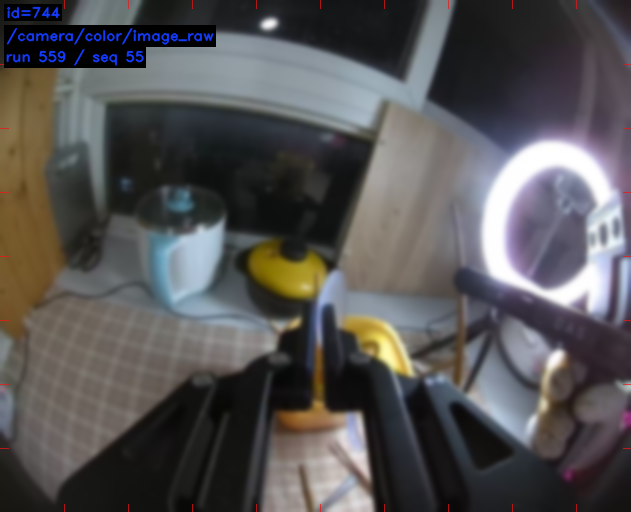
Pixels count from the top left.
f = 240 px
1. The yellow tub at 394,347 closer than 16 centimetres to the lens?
no
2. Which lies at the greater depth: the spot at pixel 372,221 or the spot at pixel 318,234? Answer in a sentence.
Ranking the spot at pixel 372,221 and the spot at pixel 318,234 by depth, the farther comes out as the spot at pixel 318,234.
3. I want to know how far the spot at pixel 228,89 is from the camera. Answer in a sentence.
From the lens, the spot at pixel 228,89 is about 33 centimetres away.
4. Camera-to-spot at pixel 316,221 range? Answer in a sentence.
The spot at pixel 316,221 sits 59 centimetres from the camera.
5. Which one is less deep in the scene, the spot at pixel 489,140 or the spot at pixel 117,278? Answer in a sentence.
From the camera's viewpoint, the closer of the spot at pixel 489,140 and the spot at pixel 117,278 is the spot at pixel 117,278.
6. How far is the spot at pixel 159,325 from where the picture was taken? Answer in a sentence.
The depth of the spot at pixel 159,325 is 32 centimetres.
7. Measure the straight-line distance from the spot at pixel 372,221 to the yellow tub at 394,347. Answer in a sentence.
The distance of the spot at pixel 372,221 from the yellow tub at 394,347 is about 27 centimetres.
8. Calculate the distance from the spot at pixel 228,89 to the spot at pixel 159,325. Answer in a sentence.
The direct distance between the spot at pixel 228,89 and the spot at pixel 159,325 works out to 41 centimetres.
